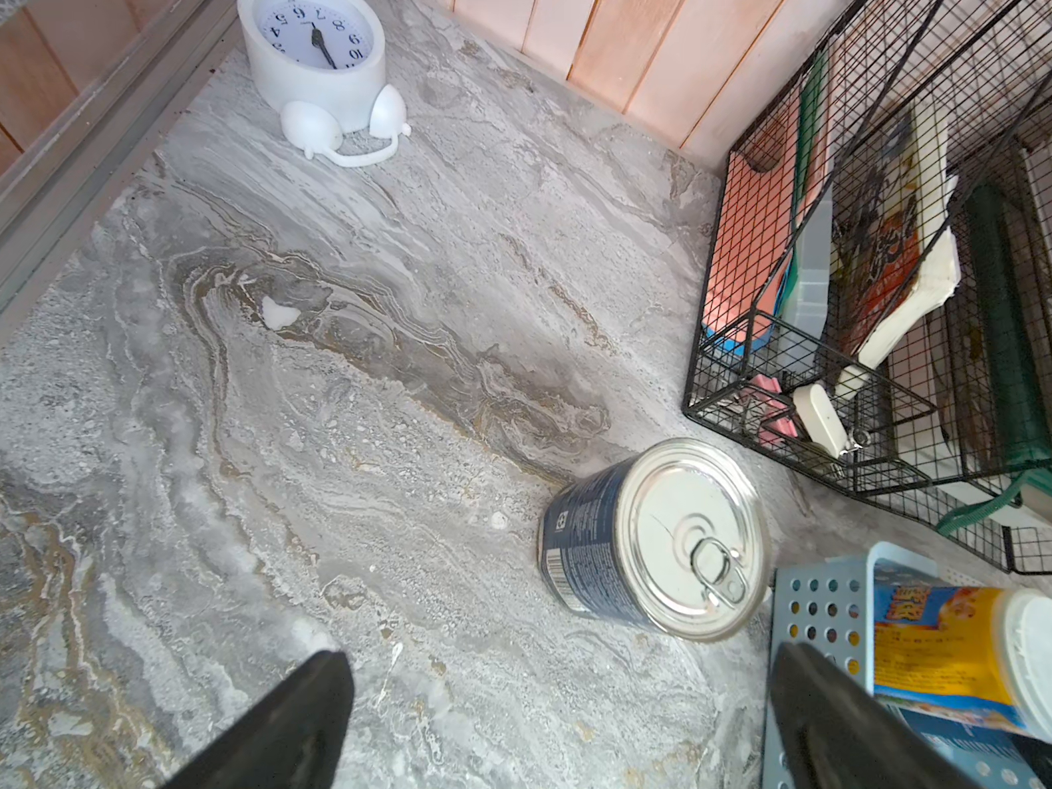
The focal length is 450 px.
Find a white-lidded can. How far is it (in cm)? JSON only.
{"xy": [655, 533], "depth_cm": 20.2}
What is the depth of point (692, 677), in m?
0.300
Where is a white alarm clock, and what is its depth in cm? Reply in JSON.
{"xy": [314, 42], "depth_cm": 29.9}
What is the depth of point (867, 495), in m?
0.390
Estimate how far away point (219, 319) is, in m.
0.259
